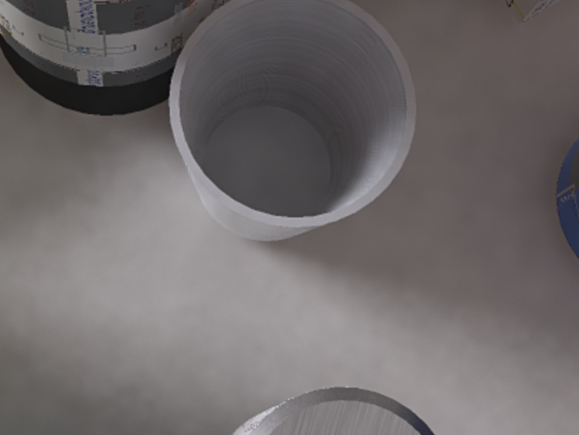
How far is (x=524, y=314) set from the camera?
20.50 inches

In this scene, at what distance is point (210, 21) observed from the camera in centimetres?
43.0

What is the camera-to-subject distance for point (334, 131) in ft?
1.66

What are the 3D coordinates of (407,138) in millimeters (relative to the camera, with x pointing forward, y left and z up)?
(430, -37, 25)

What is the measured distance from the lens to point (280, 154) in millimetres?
518

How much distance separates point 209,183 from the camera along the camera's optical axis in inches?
16.54

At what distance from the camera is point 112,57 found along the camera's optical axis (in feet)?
1.46

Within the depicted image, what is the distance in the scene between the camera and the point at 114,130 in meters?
0.52

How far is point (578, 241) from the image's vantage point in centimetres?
51.4

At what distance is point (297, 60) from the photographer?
48.0cm
